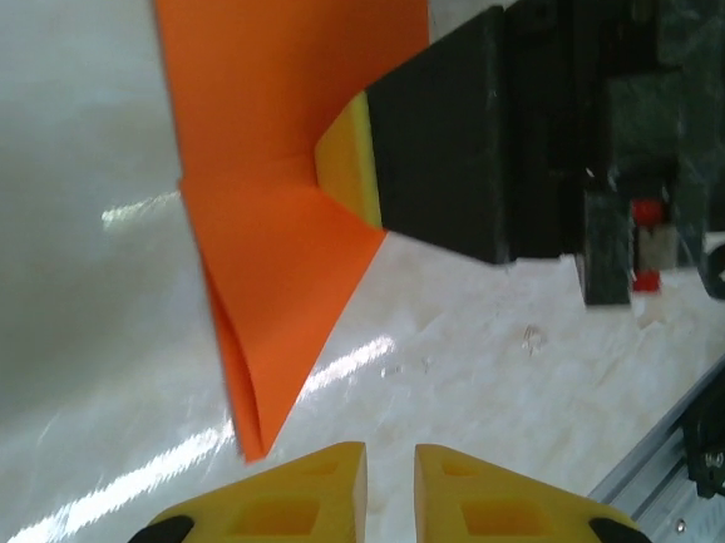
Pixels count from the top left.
[request] How much further along its pointing direction must the tool tip go to reach the level of the orange sheet seen at (266, 57), in millimeters? No need to be exact.
[reply] Roughly 92 mm
[request] What side-to-side motion aligns the claw with the orange sheet seen at (266, 57), in millimeters? No need to be exact.
[reply] Left by 38 mm
